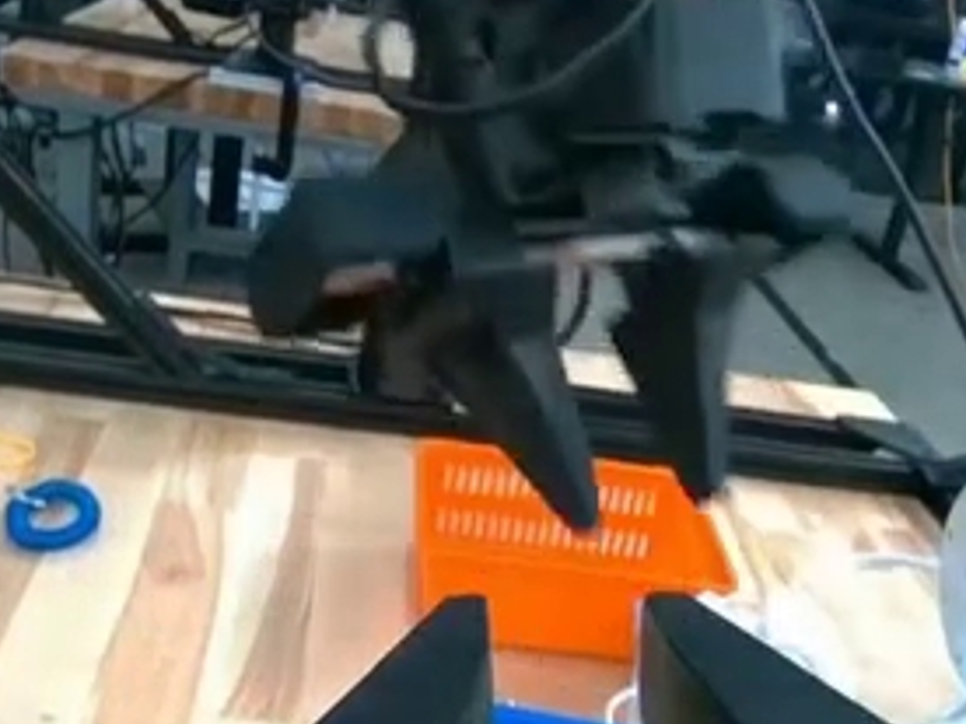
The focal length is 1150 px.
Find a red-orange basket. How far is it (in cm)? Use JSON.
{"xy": [561, 578], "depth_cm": 52.3}
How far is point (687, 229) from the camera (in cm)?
33.9
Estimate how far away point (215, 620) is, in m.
0.530
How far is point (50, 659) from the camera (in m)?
0.486
